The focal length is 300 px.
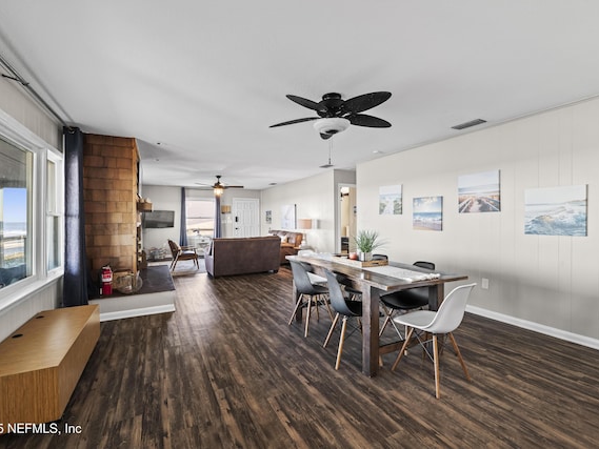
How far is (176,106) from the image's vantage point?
10.8ft

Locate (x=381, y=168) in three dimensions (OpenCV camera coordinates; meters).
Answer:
(1.57, -1.07, 5.72)

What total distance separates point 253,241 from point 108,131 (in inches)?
139

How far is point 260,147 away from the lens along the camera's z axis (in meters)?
5.13

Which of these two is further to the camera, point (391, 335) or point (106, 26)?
point (391, 335)

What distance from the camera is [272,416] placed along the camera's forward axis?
2015mm

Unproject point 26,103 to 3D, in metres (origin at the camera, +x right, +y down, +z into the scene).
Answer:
(-2.59, -1.15, 2.86)

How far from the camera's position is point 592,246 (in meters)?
3.04

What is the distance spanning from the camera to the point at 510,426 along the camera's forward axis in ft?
6.25

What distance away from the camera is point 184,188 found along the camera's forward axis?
10817 millimetres

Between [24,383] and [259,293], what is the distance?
3.54m

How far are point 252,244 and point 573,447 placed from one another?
581 cm

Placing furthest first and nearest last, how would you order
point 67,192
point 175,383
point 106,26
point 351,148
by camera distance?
point 351,148
point 67,192
point 175,383
point 106,26

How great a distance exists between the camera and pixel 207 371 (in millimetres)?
2610

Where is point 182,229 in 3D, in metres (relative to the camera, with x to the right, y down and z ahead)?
(-4.22, 0.19, 10.81)

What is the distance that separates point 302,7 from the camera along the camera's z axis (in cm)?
175

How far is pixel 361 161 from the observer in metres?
6.12

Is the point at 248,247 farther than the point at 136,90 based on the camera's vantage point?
Yes

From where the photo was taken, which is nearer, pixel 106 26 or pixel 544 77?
pixel 106 26

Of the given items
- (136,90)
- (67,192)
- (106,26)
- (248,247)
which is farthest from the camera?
(248,247)

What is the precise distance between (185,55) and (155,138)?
104 inches

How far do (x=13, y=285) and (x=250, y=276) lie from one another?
4422 mm

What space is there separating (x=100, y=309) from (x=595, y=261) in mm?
5788
